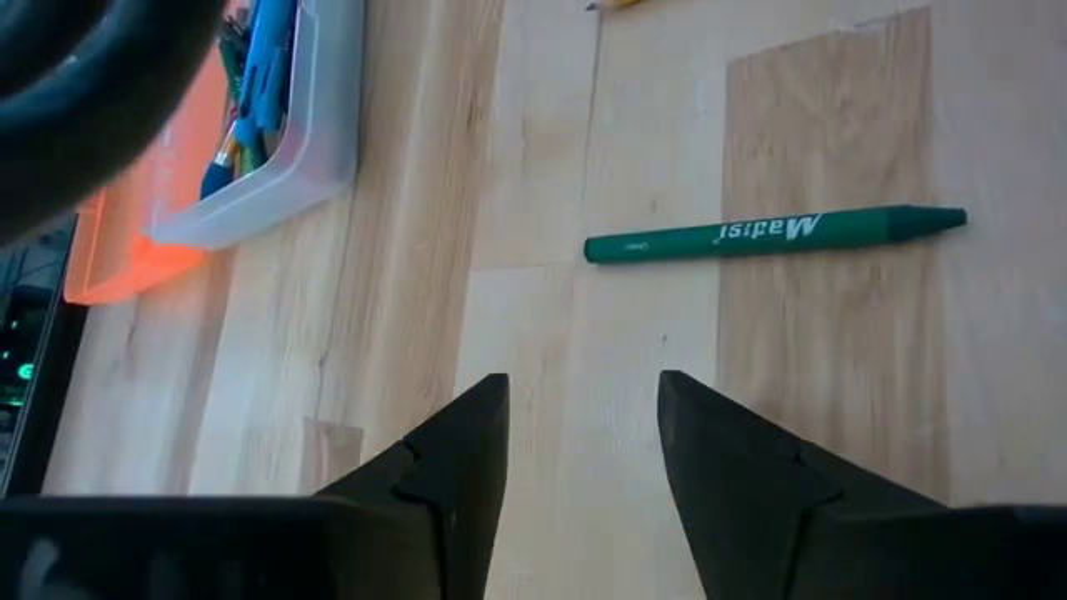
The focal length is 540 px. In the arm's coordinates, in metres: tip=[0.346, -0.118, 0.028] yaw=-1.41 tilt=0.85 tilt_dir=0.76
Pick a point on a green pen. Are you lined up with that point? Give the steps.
Green pen: at (776, 232)
Going straight down, the gripper lands at: (660, 418)
Gap right in the image ~ 0.036 m
Gap up in the image ~ 0.040 m
Image right, in the arm's axes = (cos(yaw), sin(yaw)) = (cos(-1.41), sin(-1.41)) = (0.160, -0.987)
Image up, in the arm's axes = (-sin(yaw), cos(yaw)) = (0.987, 0.160)
Move = gap right * image right + gap up * image up = 0.036 * (0.160, -0.987) + 0.040 * (0.987, 0.160) = (0.045, -0.029) m
Target = tip + move = (0.346, -0.118) + (0.045, -0.029) = (0.391, -0.147) m
Distance to move = sqrt(0.045**2 + (-0.029)**2) = 0.054 m
Lined up (within 0.02 m)? 0.054 >= 0.02, so no
